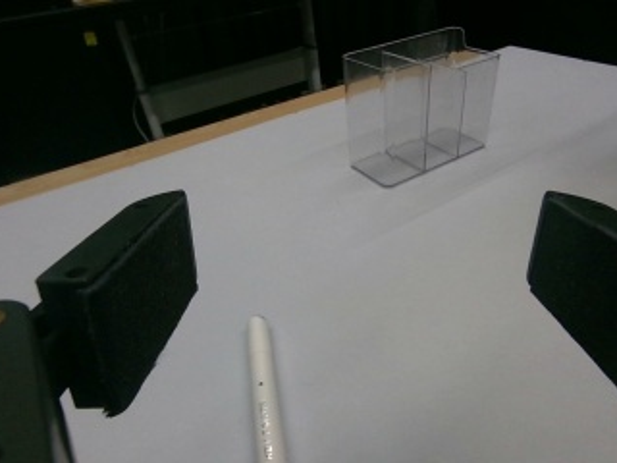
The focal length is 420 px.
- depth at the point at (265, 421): 0.196 m
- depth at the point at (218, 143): 0.487 m
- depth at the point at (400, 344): 0.232 m
